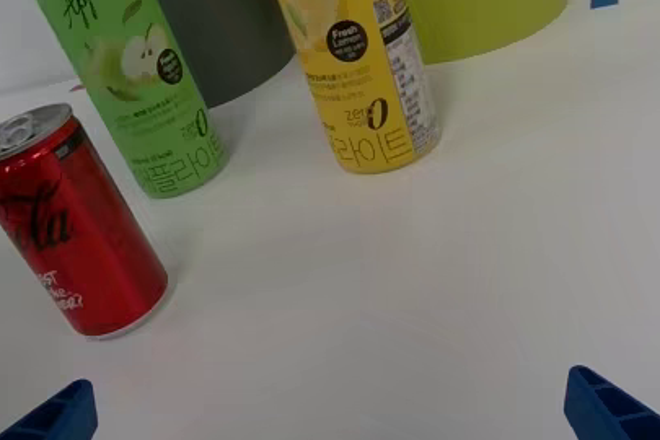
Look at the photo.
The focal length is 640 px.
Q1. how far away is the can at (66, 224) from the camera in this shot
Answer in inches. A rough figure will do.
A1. The distance between the lens and the can at (66, 224) is 11 in.

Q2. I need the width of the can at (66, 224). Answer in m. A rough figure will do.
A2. For the can at (66, 224), the width is 0.05 m.

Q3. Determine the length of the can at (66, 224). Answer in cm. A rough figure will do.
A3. The span of the can at (66, 224) along its longest direction is 11 cm.

